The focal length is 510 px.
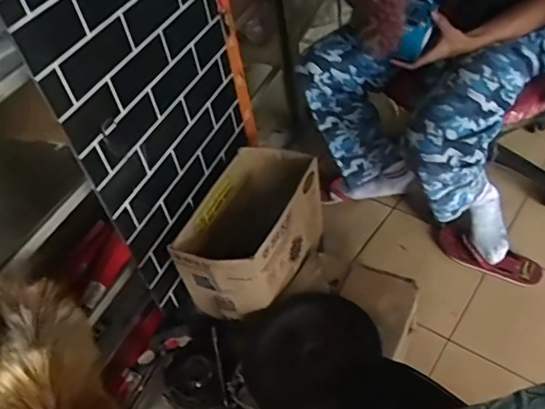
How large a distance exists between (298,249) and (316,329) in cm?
18.1

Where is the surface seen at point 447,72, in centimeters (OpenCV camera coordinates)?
(37.3, -28.1, 106.2)

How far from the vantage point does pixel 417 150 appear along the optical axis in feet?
3.25

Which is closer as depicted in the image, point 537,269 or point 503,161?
point 537,269

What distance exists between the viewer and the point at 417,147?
39.07 inches

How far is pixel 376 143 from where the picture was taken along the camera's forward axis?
1.35 m

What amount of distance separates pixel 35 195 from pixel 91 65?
62.9 cm

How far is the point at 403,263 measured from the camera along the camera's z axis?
1.38 meters

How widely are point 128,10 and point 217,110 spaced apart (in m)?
0.36

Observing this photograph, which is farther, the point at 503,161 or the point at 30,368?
the point at 503,161

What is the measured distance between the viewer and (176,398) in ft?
3.49

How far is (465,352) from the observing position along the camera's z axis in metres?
1.14

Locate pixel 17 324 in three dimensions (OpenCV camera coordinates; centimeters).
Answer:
(-32.0, 15.1, 68.0)

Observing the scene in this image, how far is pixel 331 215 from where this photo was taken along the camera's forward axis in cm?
141.7

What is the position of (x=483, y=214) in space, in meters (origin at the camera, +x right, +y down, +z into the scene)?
(0.565, 0.026, 1.333)

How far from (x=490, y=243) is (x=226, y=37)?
85.4 cm

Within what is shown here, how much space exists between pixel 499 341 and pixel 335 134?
0.67m

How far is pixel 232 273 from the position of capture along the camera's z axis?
3.401 ft

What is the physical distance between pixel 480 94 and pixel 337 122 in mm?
391

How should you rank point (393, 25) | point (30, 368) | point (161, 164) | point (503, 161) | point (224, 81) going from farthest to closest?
point (503, 161), point (224, 81), point (161, 164), point (393, 25), point (30, 368)

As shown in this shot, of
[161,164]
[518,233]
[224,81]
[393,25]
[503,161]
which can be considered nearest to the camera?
[393,25]

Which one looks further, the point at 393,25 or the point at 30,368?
the point at 393,25

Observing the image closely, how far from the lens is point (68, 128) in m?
0.79
